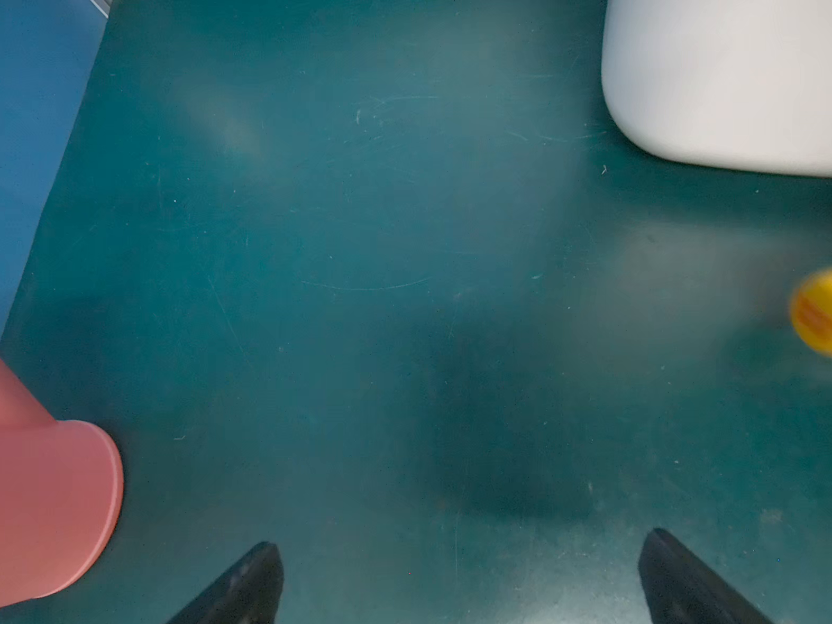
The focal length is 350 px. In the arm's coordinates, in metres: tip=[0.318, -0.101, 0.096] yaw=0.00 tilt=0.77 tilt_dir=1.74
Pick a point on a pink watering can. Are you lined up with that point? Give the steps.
Pink watering can: pixel (36, 468)
Spot straight below the gripper: (479, 506)
Gap right in the picture ≈ -0.221 m
Gap up in the picture ≈ 0.019 m
Picture right, in the arm's axes = (cos(yaw), sin(yaw)) = (cos(0.00), sin(0.00)) = (1.000, 0.000)
Picture up, in the arm's axes = (-sin(yaw), cos(yaw)) = (0.000, 1.000)
Move = gap right × picture right + gap up × picture up = -0.221 × (1.000, 0.000) + 0.019 × (0.000, 1.000) = (-0.221, 0.019) m
Target = tip + move = (0.318, -0.101) + (-0.221, 0.019) = (0.097, -0.082) m
Length of the move = √((-0.221)² + 0.019²) = 0.222 m
Lined up (within 0.02 m)? 0.222 ≥ 0.02, so no
